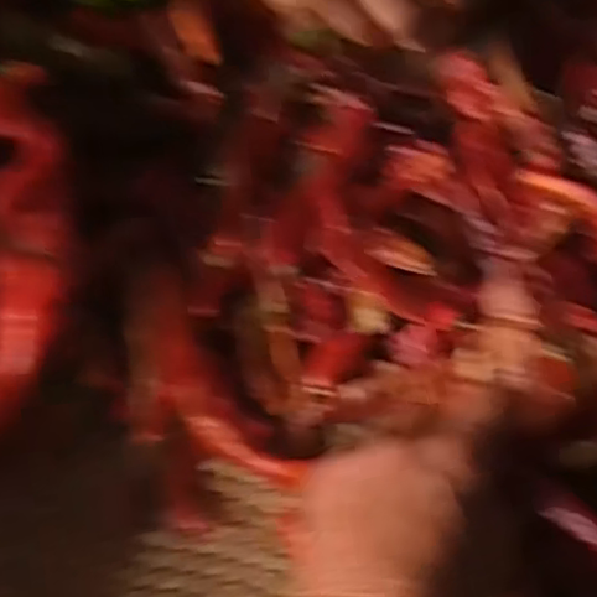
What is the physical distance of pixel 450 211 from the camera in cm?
40.5

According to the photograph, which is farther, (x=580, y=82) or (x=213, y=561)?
(x=580, y=82)

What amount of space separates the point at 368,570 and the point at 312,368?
0.428ft

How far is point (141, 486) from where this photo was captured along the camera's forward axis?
376 millimetres

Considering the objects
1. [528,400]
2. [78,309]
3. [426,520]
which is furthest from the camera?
[78,309]

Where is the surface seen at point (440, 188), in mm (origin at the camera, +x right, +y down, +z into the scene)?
(75, -56, 410)

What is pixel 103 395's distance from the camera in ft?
1.254

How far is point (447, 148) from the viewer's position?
41.6cm

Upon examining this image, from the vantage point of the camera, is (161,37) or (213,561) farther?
(161,37)

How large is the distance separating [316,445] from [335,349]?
0.047m

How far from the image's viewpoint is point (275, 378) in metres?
0.379

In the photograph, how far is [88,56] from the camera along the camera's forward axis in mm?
428

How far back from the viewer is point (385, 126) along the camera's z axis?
431 millimetres

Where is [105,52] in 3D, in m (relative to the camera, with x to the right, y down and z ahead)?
(-0.095, -0.122, 0.433)

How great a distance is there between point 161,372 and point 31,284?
0.068 meters

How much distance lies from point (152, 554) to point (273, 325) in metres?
0.123

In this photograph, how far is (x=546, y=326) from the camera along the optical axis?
34.3 cm

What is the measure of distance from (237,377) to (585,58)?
266mm

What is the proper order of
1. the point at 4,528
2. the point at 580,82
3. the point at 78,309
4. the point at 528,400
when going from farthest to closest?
1. the point at 580,82
2. the point at 78,309
3. the point at 4,528
4. the point at 528,400

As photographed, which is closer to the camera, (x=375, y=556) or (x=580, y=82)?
(x=375, y=556)

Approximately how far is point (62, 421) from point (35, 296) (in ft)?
0.191

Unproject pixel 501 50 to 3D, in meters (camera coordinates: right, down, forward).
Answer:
(0.113, -0.136, 0.440)

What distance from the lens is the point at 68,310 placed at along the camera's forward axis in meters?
0.382
